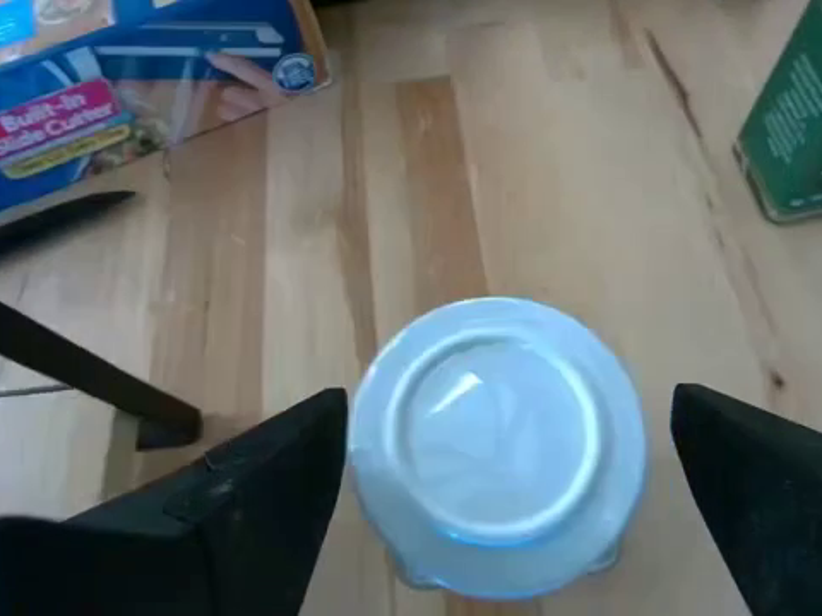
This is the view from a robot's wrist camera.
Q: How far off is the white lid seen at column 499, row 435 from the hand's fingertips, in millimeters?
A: It's 27 mm.
